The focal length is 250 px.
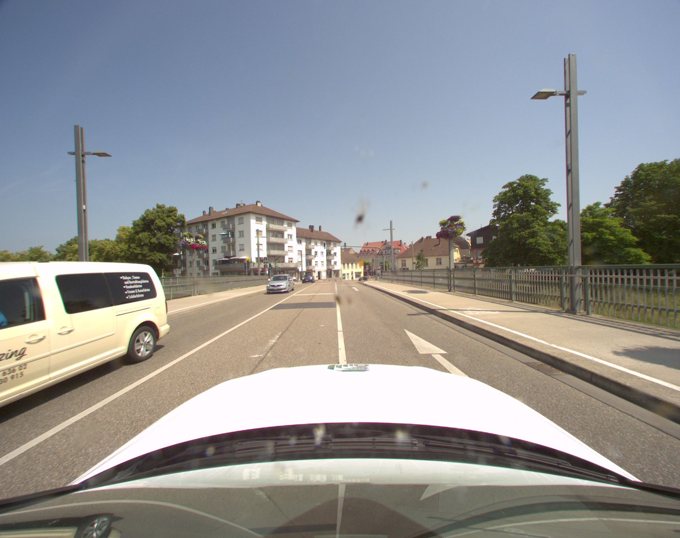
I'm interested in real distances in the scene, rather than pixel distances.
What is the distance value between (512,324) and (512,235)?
27664mm

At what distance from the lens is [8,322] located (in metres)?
2.69

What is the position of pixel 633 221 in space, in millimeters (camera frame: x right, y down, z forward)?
(35676, -5607, 31398)

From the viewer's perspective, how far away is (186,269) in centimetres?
6411

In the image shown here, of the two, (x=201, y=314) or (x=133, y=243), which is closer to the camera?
(x=201, y=314)

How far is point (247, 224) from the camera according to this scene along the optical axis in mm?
53114

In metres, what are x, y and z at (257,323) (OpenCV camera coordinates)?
(-2.61, 1.66, 7.60)

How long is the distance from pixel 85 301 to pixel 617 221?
44969 mm

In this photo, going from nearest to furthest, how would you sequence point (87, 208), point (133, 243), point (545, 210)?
point (87, 208)
point (545, 210)
point (133, 243)

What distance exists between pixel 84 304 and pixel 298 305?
8.10m

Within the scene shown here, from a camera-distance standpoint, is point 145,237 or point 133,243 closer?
point 145,237

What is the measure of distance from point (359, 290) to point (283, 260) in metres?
43.2

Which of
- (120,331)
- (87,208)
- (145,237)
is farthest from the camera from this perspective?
(145,237)

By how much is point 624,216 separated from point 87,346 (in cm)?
5564

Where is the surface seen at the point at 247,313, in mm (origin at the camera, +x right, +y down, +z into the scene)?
(-3685, 1725, 9634)

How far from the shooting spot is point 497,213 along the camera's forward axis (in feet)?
109

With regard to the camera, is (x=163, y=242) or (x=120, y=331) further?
(x=163, y=242)

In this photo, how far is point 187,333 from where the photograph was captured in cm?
667

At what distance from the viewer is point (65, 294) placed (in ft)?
11.4

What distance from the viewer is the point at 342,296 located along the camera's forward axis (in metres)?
15.3

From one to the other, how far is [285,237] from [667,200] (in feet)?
199

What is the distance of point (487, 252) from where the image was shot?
33.9 meters

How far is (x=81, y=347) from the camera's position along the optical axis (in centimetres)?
346
